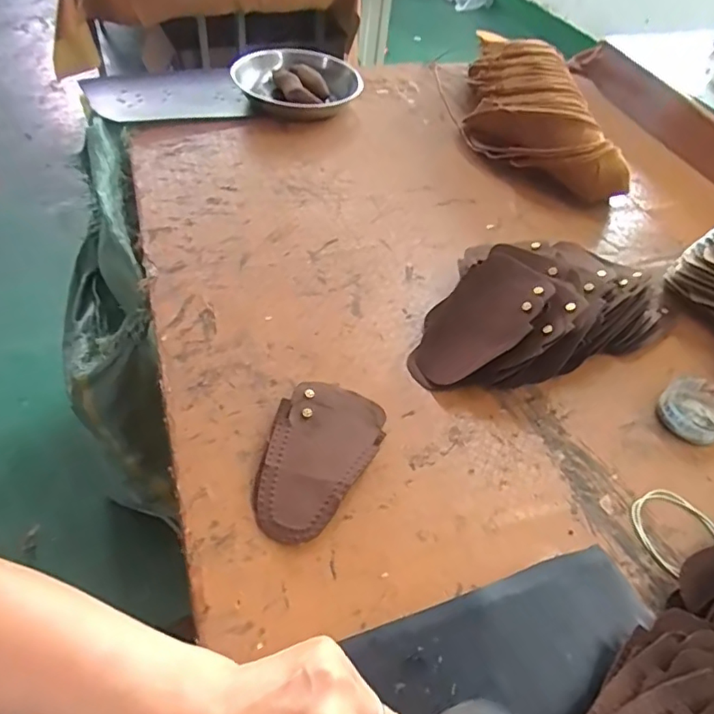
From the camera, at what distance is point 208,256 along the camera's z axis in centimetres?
62.5

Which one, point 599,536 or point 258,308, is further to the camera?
point 258,308

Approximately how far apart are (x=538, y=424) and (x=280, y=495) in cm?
25.3

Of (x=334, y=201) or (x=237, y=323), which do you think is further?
(x=334, y=201)

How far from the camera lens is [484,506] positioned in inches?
17.99

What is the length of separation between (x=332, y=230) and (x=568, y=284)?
0.958 ft

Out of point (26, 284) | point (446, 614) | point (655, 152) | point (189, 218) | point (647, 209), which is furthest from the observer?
point (26, 284)

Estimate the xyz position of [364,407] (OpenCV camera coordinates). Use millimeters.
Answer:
(7, 47, 504)

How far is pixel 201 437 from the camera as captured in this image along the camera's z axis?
47.3 cm

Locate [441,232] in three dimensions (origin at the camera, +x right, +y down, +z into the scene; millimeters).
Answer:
(108, -159, 694)

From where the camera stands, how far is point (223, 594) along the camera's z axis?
1.280 feet

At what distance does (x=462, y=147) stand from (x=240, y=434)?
589 millimetres

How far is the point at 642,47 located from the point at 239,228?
0.90 metres

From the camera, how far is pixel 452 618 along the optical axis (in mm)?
379

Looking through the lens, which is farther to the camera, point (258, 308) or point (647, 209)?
point (647, 209)

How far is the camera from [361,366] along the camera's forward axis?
538 millimetres

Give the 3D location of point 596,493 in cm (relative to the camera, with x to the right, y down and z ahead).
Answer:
(21.0, 11.9, 47.5)

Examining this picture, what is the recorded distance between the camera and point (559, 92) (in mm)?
779

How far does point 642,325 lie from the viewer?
0.60 metres

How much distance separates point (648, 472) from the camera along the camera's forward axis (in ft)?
1.62

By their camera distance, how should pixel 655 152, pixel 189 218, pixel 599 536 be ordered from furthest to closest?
pixel 655 152 > pixel 189 218 > pixel 599 536

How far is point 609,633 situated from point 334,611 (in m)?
0.19

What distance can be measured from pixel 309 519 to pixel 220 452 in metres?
0.10
